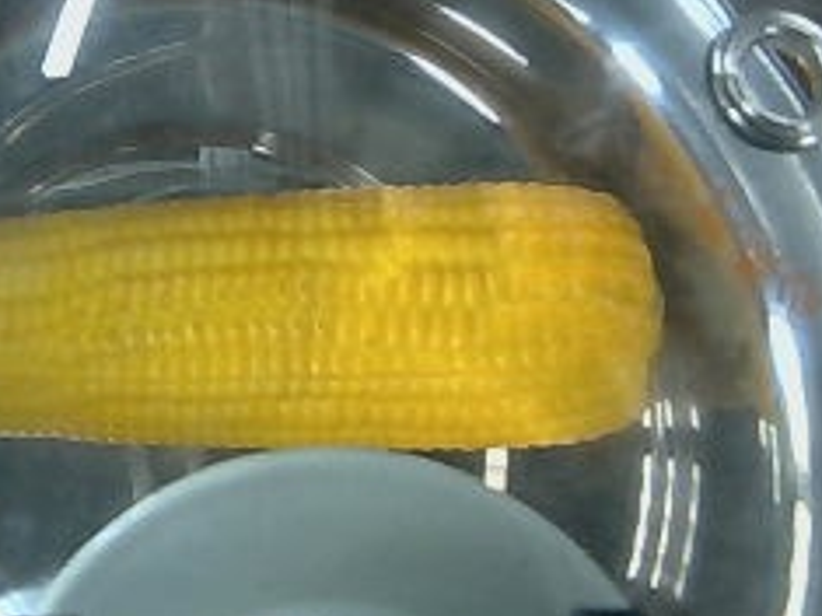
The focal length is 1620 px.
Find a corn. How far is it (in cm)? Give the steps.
Location: (390, 316)
Opposite edges: (194, 201), (194, 442)
Span in pixels = 442 - 201 = 241 px
True span: about 4.5 cm
Distance = focal length * true span / span in pixels = 1620 * 4.5 / 241 = 30.2 cm
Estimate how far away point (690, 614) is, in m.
0.282
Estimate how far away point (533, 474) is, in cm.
30.6
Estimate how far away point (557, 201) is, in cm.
29.9
